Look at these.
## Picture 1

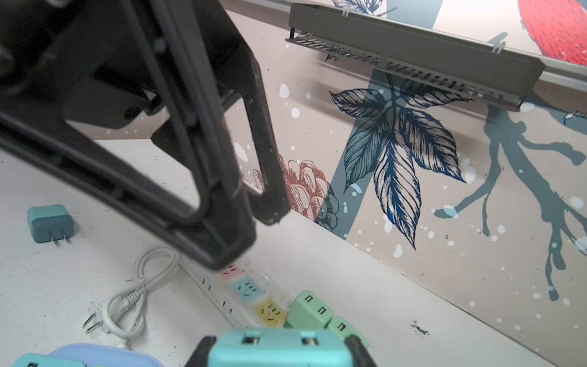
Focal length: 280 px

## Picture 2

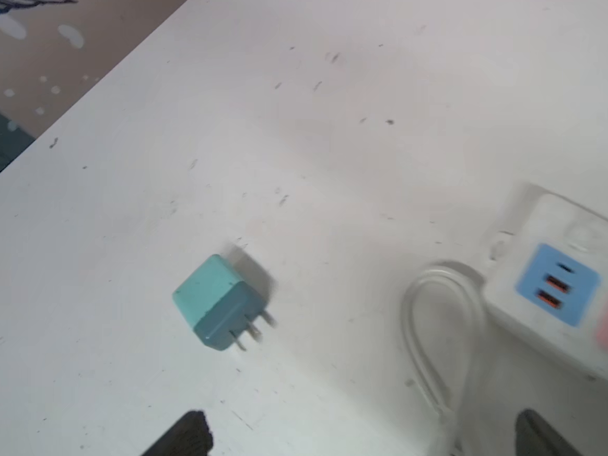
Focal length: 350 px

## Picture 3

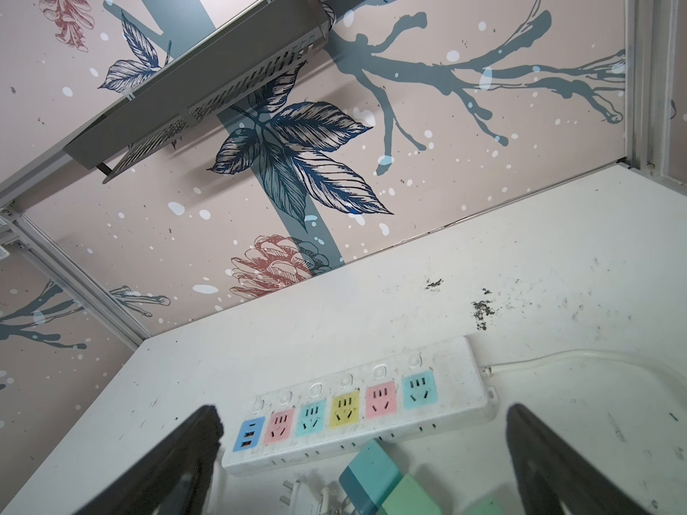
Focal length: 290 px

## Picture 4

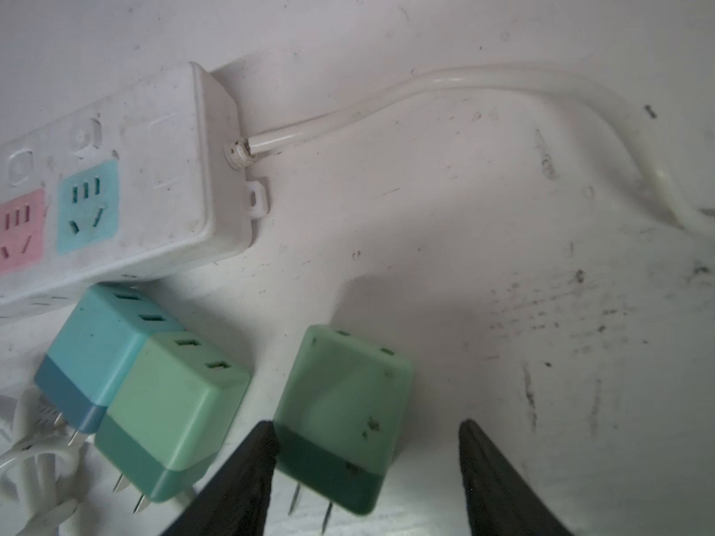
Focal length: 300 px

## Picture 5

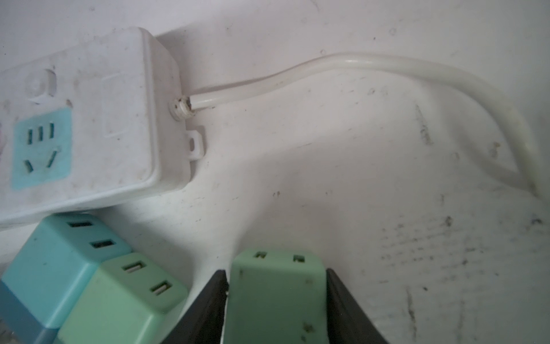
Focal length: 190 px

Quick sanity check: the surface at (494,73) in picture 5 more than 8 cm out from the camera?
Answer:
Yes.
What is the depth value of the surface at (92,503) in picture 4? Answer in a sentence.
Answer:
That's 14.9 cm.
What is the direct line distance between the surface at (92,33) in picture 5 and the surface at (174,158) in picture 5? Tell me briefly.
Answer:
12.7 cm
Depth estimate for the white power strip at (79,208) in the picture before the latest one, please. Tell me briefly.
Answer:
Somewhere near 13.5 cm.
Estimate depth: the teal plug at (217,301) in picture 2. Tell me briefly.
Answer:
Close to 23.6 cm.
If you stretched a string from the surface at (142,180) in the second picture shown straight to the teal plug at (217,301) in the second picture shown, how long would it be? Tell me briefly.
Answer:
Around 16.3 cm.
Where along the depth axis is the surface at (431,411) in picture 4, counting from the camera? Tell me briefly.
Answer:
Maybe 11.5 cm.
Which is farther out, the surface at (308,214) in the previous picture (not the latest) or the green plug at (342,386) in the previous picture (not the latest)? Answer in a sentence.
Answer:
The farther one is the surface at (308,214) in the previous picture (not the latest).
